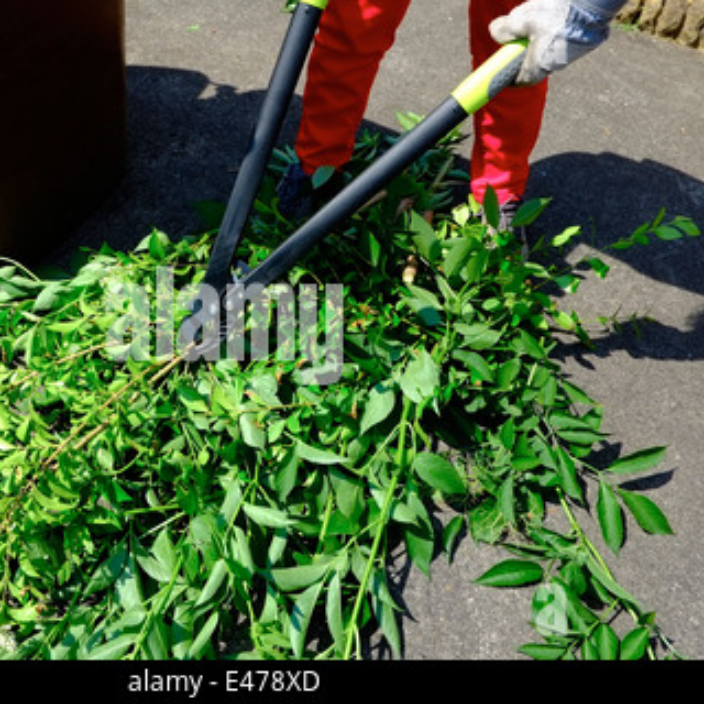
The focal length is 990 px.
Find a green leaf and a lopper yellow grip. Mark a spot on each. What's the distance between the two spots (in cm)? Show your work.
Green leaf: at (610, 515), depth ~ 130.0 cm
Lopper yellow grip: at (491, 78), depth ~ 119.2 cm
Gap in the image plane ~ 57.7 cm
Depth gap = 130.0 - 119.2 = 10.8 cm
Straight-line distance = sqrt(gap in the image plane**2 + depth gap**2) = sqrt(57.7**2 + 10.8**2) = 58.7 cm
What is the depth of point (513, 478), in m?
1.366
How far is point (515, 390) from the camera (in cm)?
142.4
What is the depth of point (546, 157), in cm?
192.1
